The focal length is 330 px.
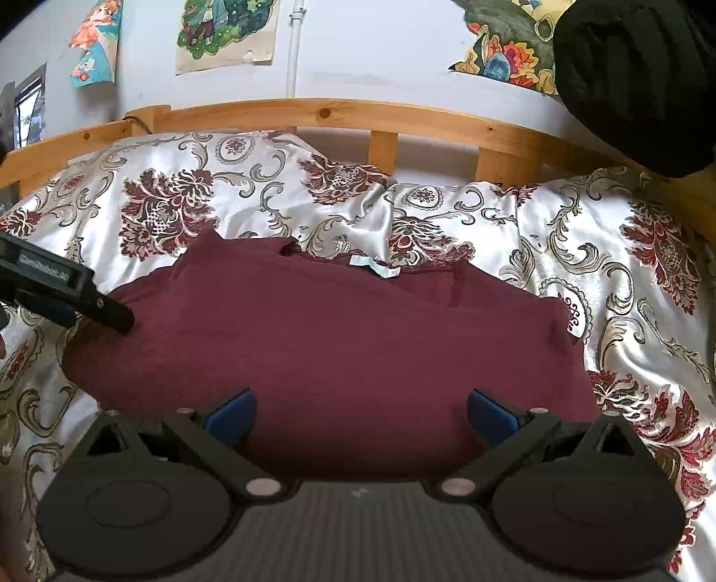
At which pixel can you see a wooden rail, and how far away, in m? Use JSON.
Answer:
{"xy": [313, 112], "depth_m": 0.521}

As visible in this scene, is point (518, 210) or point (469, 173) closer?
point (518, 210)

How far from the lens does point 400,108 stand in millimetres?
495

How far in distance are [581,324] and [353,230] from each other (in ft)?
0.943

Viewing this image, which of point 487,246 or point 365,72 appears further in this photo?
point 365,72

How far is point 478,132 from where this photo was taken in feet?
1.607

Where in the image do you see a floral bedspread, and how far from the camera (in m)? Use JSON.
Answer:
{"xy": [581, 233], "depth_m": 0.358}

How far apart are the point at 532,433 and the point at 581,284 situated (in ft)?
1.070

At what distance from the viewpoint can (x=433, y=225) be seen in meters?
0.410

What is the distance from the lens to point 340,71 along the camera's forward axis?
52.6 centimetres

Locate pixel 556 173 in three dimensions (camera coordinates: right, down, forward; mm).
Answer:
(351, -251, 492)

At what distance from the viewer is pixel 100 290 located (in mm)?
288

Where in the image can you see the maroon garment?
(340, 340)

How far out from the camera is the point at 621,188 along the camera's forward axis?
357mm

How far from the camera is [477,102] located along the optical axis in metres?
0.514

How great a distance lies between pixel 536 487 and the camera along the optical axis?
5.3 cm

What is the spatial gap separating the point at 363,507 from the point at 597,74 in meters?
0.449

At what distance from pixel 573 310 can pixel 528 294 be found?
0.070 m

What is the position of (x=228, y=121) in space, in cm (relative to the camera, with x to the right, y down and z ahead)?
(-26.4, -37.8, 54.2)
